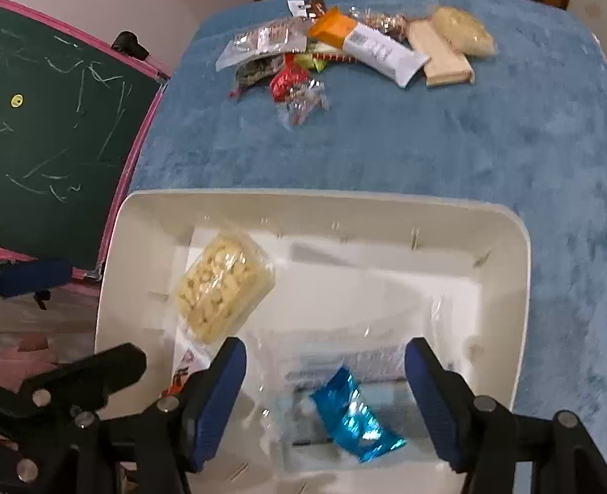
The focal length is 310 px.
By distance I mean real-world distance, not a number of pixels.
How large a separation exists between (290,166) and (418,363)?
23.7 centimetres

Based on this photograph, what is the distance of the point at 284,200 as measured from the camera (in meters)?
0.207

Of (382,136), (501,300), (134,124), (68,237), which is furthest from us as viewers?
(134,124)

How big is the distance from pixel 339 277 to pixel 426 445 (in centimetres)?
15.3

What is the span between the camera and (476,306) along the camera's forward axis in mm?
212

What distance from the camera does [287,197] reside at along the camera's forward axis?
203 millimetres

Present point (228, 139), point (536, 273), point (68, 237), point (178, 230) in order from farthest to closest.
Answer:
1. point (68, 237)
2. point (228, 139)
3. point (178, 230)
4. point (536, 273)

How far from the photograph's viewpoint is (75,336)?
65.2cm

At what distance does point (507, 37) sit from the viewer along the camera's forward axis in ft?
0.844

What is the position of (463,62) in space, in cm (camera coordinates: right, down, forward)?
(16.6, -20.2, 25.4)

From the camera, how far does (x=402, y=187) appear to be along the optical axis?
257mm

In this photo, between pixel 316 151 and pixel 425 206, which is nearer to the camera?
pixel 425 206

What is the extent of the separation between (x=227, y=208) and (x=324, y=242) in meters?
0.086

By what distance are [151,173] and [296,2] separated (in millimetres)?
334

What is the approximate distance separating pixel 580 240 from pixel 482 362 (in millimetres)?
151

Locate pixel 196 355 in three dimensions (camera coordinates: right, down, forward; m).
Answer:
(-0.104, 0.102, 0.270)

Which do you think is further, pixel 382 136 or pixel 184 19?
pixel 184 19

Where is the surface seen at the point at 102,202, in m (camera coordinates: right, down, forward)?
(-0.442, -0.102, 0.565)

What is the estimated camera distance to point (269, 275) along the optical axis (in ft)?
0.873

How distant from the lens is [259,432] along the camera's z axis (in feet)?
0.793

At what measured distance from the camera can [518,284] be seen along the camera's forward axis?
14.6cm

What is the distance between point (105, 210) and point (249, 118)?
0.450 metres

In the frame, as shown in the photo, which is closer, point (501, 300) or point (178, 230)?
point (501, 300)
